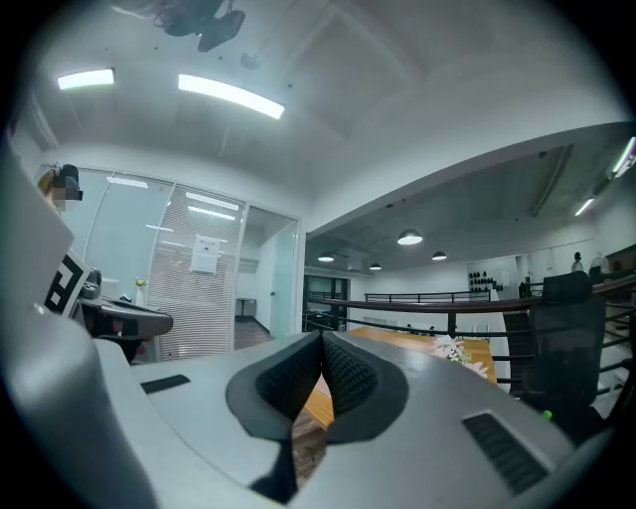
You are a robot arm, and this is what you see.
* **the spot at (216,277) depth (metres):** 1.9
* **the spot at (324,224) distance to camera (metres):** 2.5
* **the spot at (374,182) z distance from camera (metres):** 1.8
